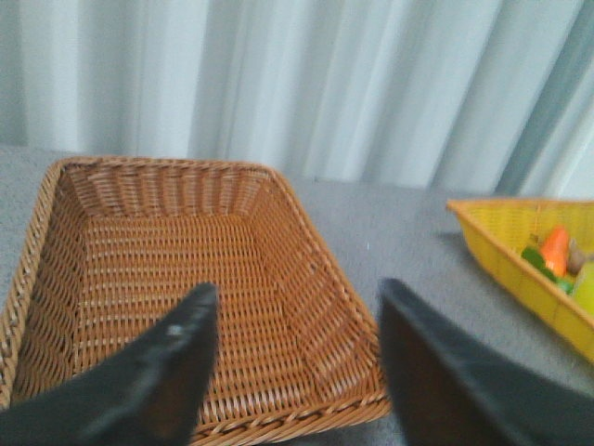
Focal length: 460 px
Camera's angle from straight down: 60°
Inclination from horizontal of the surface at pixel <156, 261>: 2°
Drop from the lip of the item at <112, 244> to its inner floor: 0.053 meters
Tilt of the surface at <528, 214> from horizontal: 74°
